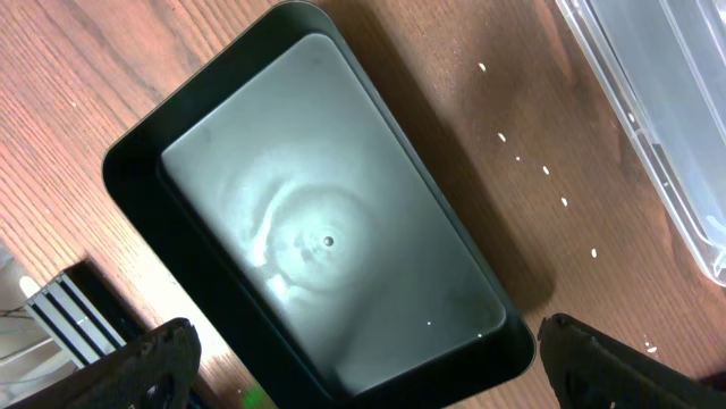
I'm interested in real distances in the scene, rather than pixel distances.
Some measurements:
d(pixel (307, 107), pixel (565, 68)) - 17 centimetres
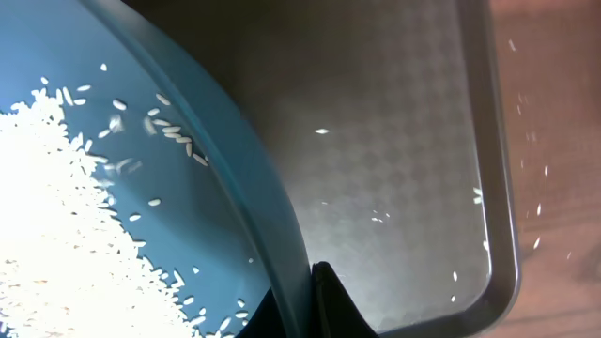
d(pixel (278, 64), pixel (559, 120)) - 22 centimetres
